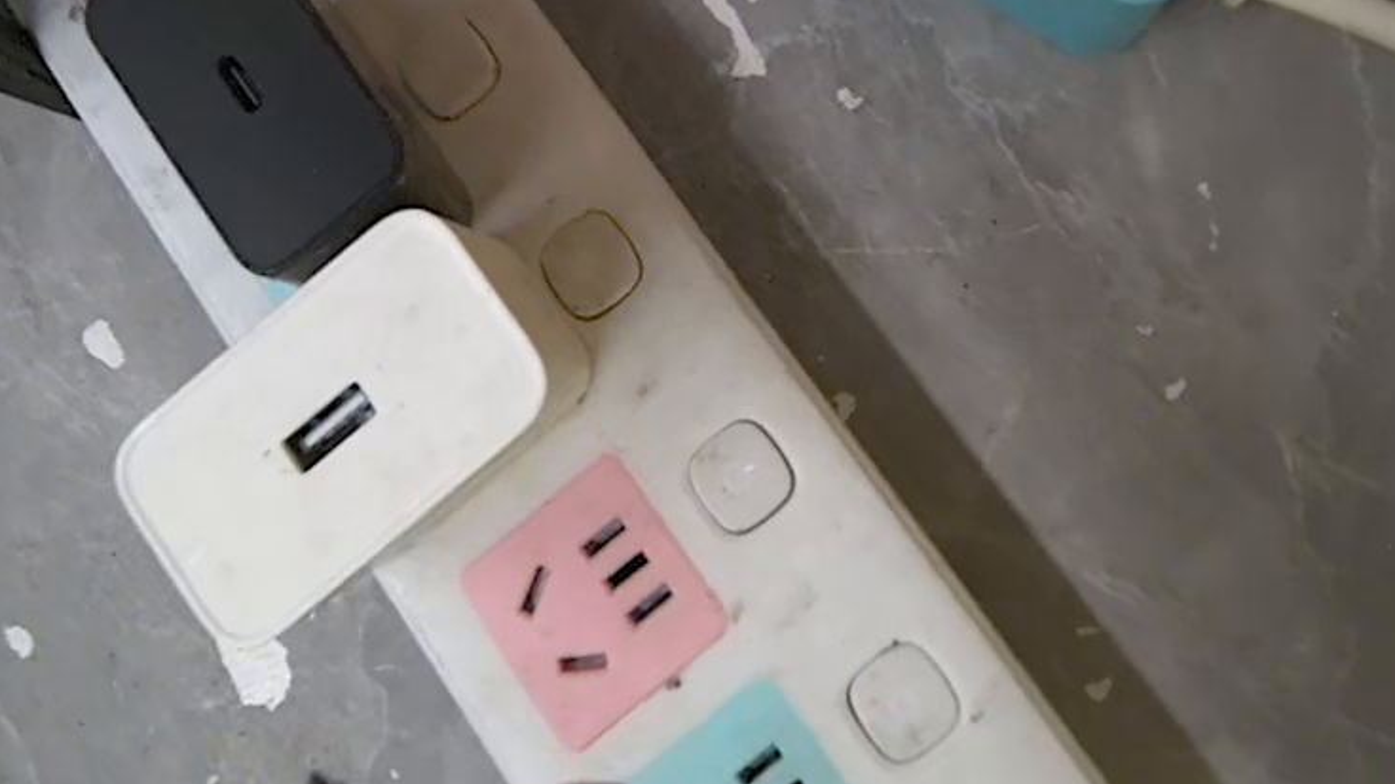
the socket seen at (x=598, y=606) width - 3 centimeters.
the small white plug seen at (x=409, y=369) camera depth - 16 centimeters.
the socket seen at (x=598, y=606) distance from the small white plug seen at (x=409, y=369) - 7 centimeters.
distance from camera to the socket seen at (x=598, y=606) - 21 centimeters.
